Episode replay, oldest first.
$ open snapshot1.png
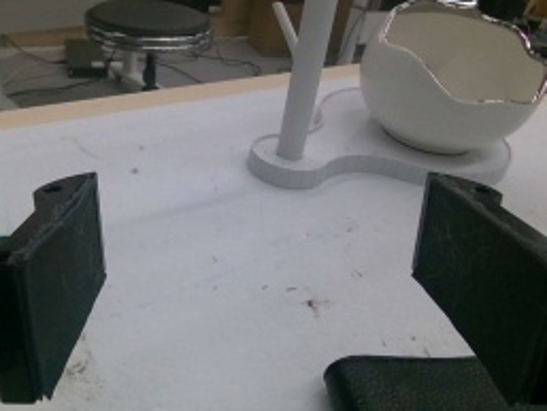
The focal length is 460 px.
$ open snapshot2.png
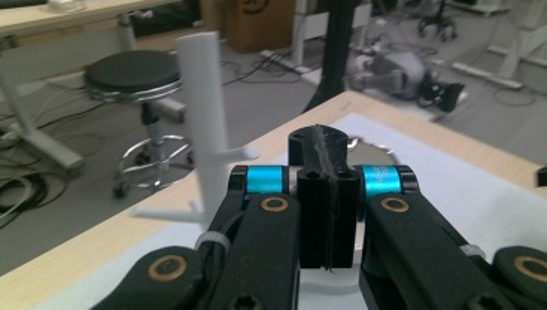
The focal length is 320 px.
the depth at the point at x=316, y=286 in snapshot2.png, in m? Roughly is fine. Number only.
0.32
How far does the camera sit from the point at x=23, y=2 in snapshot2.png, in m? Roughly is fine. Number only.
1.08
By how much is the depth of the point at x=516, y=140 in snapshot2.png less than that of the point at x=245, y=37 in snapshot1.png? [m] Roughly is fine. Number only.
1.07
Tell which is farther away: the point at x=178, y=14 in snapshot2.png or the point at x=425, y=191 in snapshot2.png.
point at x=178, y=14 in snapshot2.png
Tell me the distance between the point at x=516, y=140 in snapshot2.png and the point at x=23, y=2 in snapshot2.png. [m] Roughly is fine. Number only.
2.31
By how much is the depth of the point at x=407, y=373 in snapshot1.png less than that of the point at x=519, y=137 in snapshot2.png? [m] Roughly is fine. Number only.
1.56
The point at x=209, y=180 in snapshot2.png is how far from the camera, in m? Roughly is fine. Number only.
0.20
